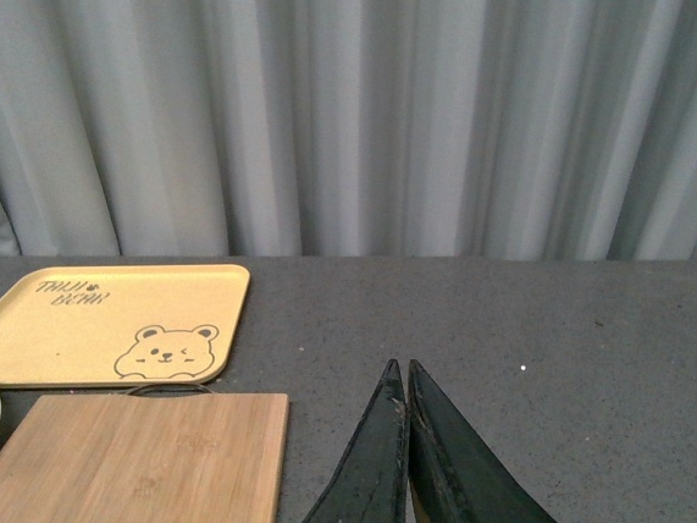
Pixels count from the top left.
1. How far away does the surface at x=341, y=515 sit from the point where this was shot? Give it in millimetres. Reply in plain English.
The z-distance from the camera to the surface at x=341, y=515 is 61mm.
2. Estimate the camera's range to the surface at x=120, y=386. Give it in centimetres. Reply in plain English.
The distance from the camera to the surface at x=120, y=386 is 49.0cm.
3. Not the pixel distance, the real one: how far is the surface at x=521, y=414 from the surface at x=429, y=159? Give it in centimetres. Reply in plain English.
The straight-line distance between the surface at x=521, y=414 and the surface at x=429, y=159 is 36.4cm.
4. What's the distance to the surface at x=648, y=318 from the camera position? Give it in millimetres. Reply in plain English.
In camera coordinates, the surface at x=648, y=318 has a depth of 591mm.
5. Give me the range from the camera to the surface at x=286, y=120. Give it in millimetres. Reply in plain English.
Seen from the camera, the surface at x=286, y=120 lies at a depth of 655mm.
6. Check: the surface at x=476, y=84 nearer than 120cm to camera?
Yes
